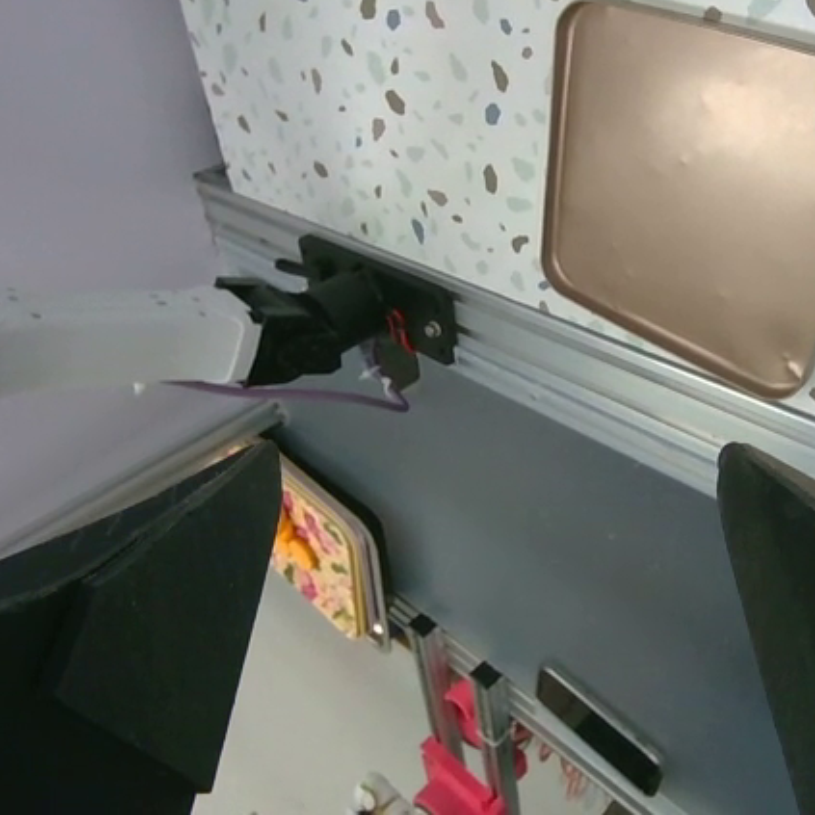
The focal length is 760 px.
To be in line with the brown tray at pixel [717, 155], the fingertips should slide 11.1 centimetres to the right.
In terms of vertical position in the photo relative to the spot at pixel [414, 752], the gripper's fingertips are further up.
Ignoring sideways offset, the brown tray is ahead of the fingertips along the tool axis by 25.1 centimetres.
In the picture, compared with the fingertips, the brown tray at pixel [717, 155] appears higher.
